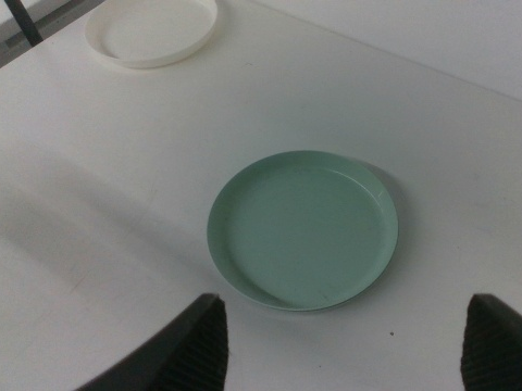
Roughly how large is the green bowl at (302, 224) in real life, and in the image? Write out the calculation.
Actual size: about 18.5 cm
Edge pixels: (208, 230), (397, 230)
Size in pixels = 397 - 208 = 189 px
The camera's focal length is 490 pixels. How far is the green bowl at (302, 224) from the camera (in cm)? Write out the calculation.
Distance = focal length * actual size / size in pixels = 490 * 18.5 / 189 = 48.0 cm
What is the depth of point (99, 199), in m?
0.538
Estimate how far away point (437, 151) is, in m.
0.551
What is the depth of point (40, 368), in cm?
42.5
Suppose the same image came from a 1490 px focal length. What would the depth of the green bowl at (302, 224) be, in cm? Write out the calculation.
Distance = focal length * actual size / size in pixels = 1490 * 18.5 / 189 = 145.8 cm
